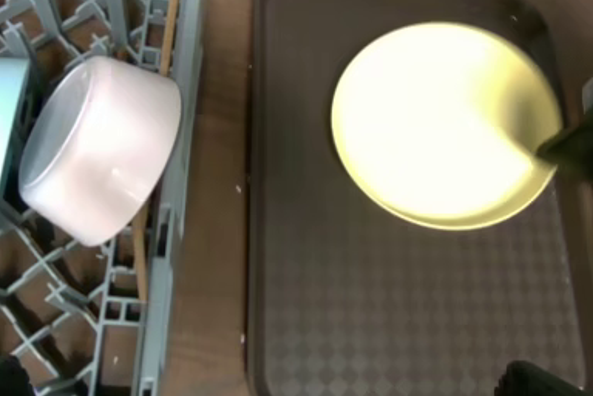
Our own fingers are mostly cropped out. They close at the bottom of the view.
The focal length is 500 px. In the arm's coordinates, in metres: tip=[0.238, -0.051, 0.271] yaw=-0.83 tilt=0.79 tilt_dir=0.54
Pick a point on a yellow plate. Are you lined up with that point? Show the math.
Yellow plate: pixel (447, 113)
Spot straight below the gripper: (182, 373)
Offset right in the picture ≈ 0.222 m
Offset up in the picture ≈ 0.227 m
Picture right, in the arm's axes = (cos(yaw), sin(yaw)) = (cos(-0.83), sin(-0.83)) = (0.675, -0.738)
Picture up, in the arm's axes = (-sin(yaw), cos(yaw)) = (0.738, 0.675)
Move = offset right * picture right + offset up * picture up = 0.222 * (0.675, -0.738) + 0.227 * (0.738, 0.675) = (0.317, -0.011) m
New position = tip + move = (0.238, -0.051) + (0.317, -0.011) = (0.555, -0.062) m
Distance to move = sqrt(0.317^2 + (-0.011)^2) = 0.317 m
Lined up (within 0.02 m)? 0.317 >= 0.02, so no
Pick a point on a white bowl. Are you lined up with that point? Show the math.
White bowl: pixel (96, 153)
Spot straight below the gripper: (182, 373)
Offset right in the picture ≈ -0.058 m
Offset up in the picture ≈ 0.110 m
Picture right, in the arm's axes = (cos(yaw), sin(yaw)) = (cos(-0.83), sin(-0.83)) = (0.675, -0.738)
Picture up, in the arm's axes = (-sin(yaw), cos(yaw)) = (0.738, 0.675)
Move = offset right * picture right + offset up * picture up = -0.058 * (0.675, -0.738) + 0.110 * (0.738, 0.675) = (0.042, 0.117) m
New position = tip + move = (0.238, -0.051) + (0.042, 0.117) = (0.280, 0.066) m
Distance to move = sqrt(0.042^2 + 0.117^2) = 0.124 m
Lined up (within 0.02 m)? 0.124 >= 0.02, so no
